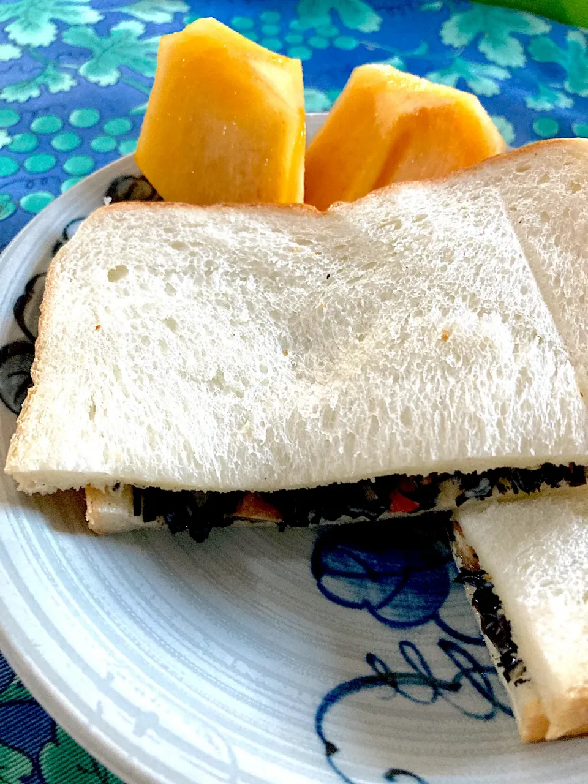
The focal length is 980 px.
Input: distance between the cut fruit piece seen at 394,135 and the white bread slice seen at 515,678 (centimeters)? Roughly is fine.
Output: 15
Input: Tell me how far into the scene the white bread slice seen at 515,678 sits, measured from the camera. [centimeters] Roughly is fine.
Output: 22
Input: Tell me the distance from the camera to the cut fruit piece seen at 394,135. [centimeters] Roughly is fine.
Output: 28
